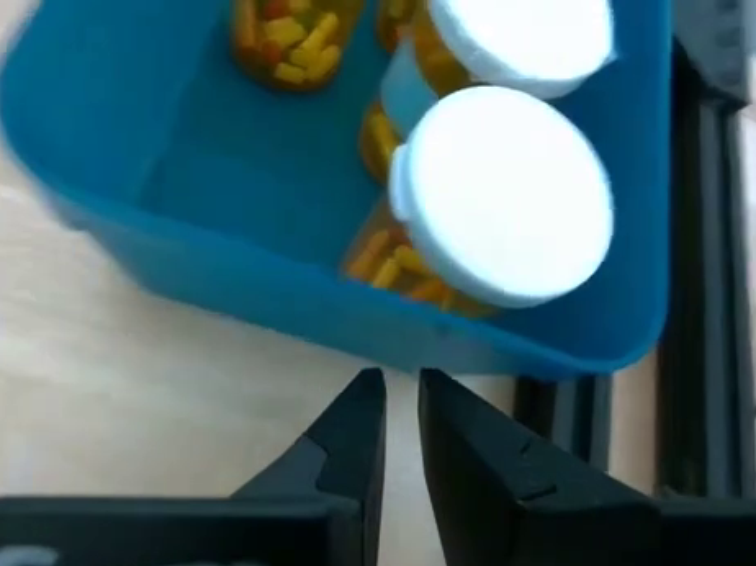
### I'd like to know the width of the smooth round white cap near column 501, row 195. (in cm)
Looks like 4.2 cm.

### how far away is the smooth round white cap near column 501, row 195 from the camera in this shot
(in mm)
The depth is 99 mm.

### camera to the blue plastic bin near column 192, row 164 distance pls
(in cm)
Approximately 15.3 cm.

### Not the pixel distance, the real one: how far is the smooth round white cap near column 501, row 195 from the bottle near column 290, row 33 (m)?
Around 0.092 m.

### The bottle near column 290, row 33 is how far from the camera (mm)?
153 mm or so.

